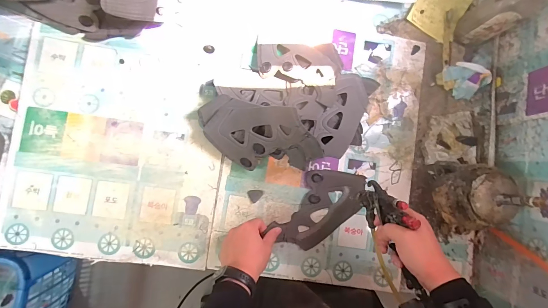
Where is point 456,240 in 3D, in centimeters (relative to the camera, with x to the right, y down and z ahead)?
(38.6, 18.3, 59.4)

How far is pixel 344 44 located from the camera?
61.1cm

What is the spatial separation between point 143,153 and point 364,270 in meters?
0.501

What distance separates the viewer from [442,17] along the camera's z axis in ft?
2.085

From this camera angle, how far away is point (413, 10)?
2.067 feet

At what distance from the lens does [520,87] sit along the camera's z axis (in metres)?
0.564

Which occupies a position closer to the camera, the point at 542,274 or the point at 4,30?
the point at 542,274

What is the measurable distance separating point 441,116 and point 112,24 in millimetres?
714

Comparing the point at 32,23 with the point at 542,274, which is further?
the point at 32,23

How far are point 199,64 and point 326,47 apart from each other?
0.265m

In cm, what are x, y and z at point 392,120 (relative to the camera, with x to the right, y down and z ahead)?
(25.5, -7.2, 60.3)

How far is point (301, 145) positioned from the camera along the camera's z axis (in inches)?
19.25

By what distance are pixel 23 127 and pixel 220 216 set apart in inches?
16.39

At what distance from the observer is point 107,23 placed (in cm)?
56.8

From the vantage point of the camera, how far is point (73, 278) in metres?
1.221

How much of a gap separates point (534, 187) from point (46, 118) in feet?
3.007

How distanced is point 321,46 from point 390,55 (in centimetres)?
15.7

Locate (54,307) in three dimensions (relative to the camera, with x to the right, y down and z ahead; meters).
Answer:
(-0.853, 0.596, 1.096)

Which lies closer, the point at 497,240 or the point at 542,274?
the point at 542,274

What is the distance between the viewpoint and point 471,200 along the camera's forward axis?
47.4cm

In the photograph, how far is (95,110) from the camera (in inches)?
21.98
